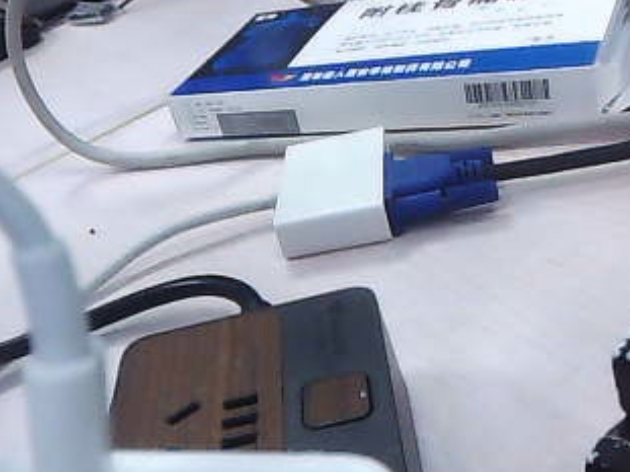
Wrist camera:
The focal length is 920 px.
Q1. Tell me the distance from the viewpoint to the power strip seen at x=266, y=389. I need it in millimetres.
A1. 217

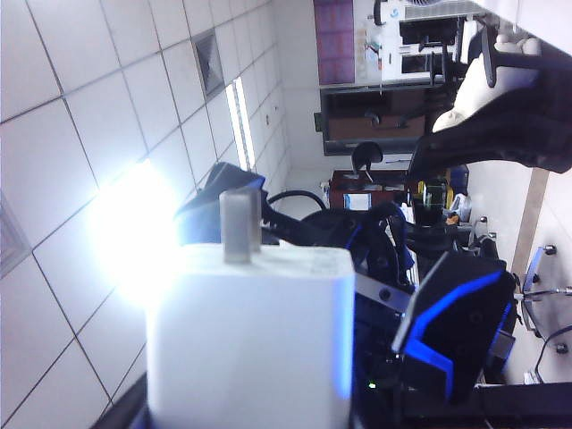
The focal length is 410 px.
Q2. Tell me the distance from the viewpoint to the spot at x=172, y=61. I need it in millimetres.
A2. 3446

